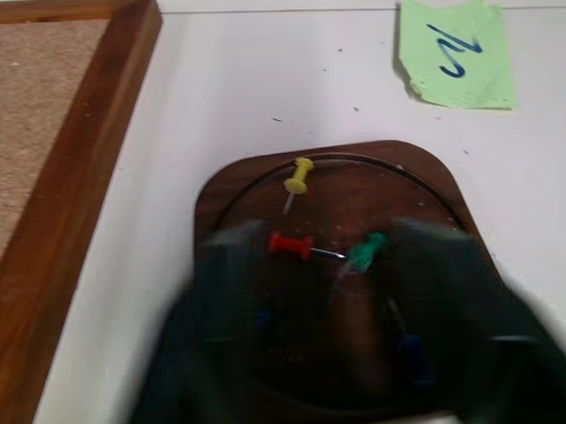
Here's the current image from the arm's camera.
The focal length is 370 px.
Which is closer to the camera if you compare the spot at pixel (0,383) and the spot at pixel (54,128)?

The spot at pixel (0,383).

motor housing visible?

No.

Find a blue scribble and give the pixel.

(453,52)

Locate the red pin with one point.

(290,244)

